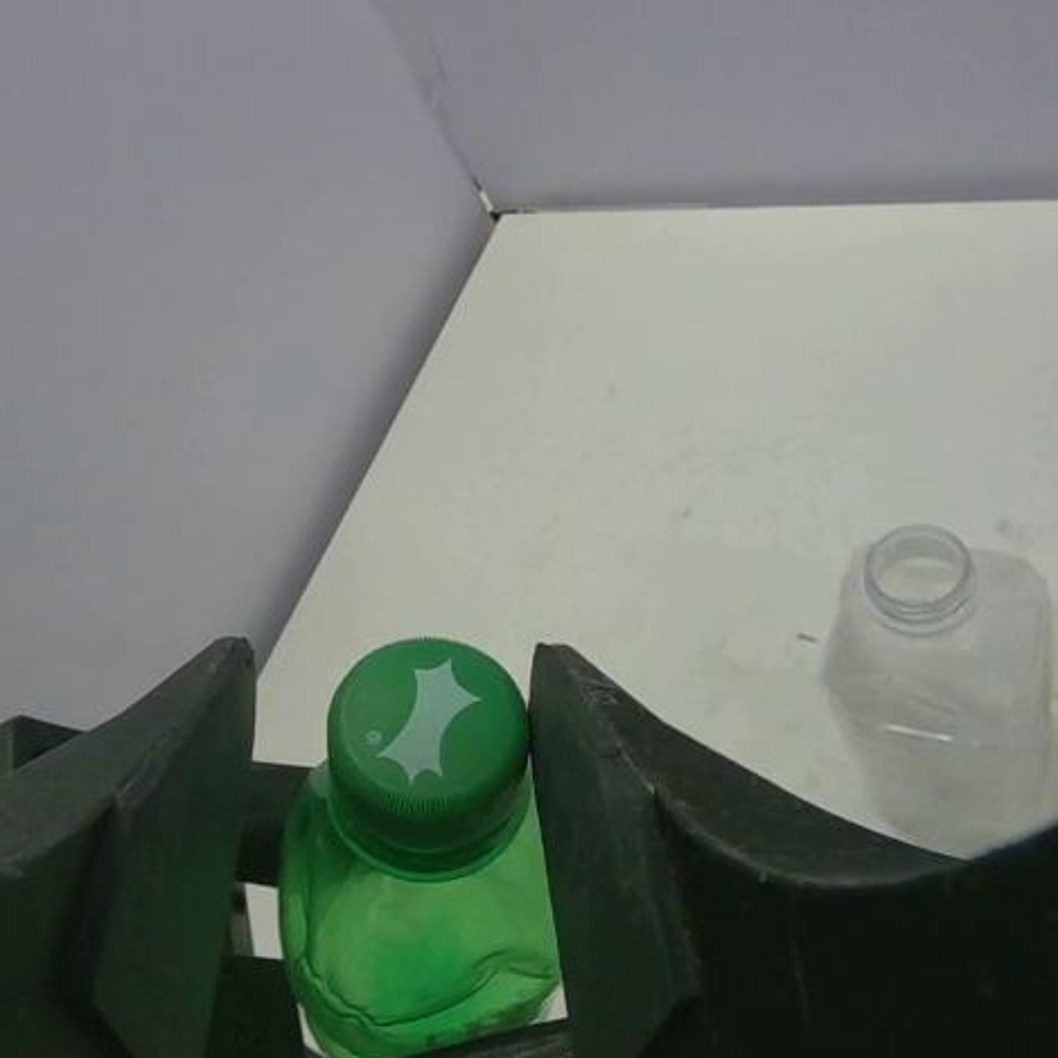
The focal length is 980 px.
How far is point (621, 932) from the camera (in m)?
0.084
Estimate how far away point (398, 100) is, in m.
0.819
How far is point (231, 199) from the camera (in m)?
0.703
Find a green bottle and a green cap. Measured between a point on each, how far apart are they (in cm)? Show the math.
Green bottle: at (418, 923), depth ≈ 16.2 cm
Green cap: at (425, 709), depth ≈ 14.0 cm
Gap across the image ≈ 3.9 cm
Depth gap = 16.2 − 14.0 = 2.2 cm
Straight-line distance = √(gap across the image² + depth gap²) = √(3.9² + 2.2²) = 4.5 cm
